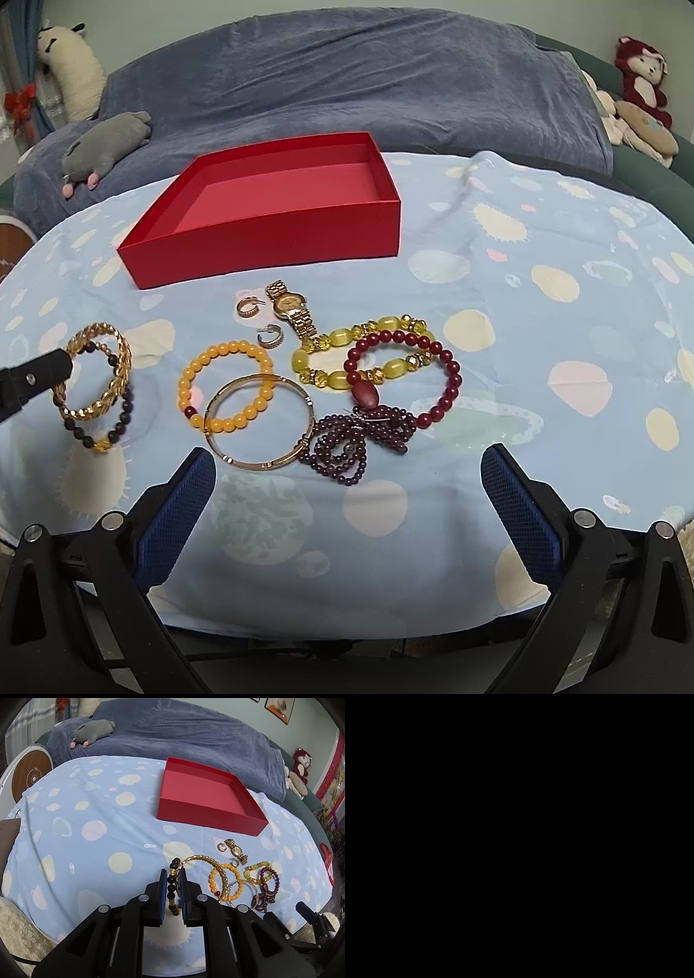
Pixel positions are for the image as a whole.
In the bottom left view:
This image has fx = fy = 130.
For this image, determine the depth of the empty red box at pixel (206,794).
340 millimeters
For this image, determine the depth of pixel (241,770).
863 millimeters
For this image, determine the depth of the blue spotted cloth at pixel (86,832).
192 millimeters
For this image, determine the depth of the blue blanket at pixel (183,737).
950 millimeters
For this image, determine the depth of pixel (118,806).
244 millimeters
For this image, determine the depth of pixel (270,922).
96 millimeters
